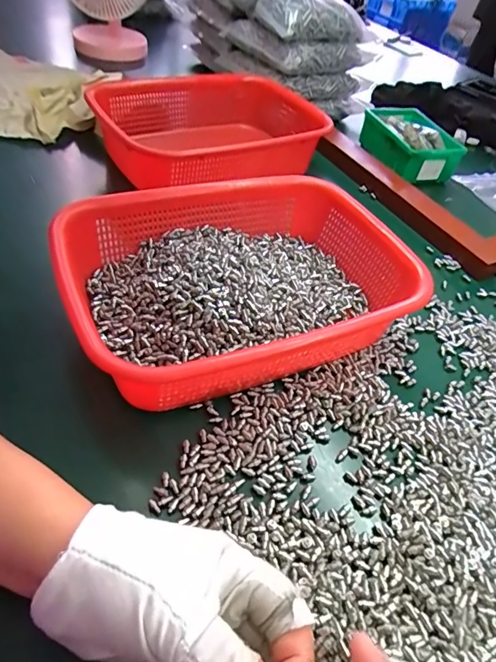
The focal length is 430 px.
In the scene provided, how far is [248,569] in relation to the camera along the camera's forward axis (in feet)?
0.646

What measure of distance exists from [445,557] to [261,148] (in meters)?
0.440

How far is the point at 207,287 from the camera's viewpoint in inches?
13.74

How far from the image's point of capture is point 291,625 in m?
0.184

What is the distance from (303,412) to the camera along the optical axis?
336 millimetres

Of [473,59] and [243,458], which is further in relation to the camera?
[473,59]

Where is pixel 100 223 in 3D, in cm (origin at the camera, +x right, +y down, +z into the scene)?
(-13.0, -9.4, 37.8)

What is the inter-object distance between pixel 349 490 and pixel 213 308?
6.54 inches

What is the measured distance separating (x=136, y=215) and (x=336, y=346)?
215mm

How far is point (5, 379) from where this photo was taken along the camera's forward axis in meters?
0.307

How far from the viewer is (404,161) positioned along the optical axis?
1.997 feet

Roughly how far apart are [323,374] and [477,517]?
0.486 ft

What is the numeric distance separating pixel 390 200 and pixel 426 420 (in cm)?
35.7

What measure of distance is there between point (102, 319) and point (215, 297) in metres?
0.097

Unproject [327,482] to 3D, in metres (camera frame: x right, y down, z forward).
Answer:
(0.056, 0.107, 0.304)

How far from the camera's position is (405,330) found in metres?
0.419

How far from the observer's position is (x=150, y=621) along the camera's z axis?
16.8cm

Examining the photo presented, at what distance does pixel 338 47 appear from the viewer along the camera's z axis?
0.685 m

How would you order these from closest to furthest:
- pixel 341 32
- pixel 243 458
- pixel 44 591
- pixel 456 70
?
pixel 44 591 → pixel 243 458 → pixel 341 32 → pixel 456 70

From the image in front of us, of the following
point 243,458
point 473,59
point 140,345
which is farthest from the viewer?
point 473,59

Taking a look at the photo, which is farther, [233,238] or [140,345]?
[233,238]

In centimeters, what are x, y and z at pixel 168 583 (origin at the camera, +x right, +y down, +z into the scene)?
(-3.4, 10.7, 18.2)

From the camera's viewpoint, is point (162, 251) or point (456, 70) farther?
point (456, 70)
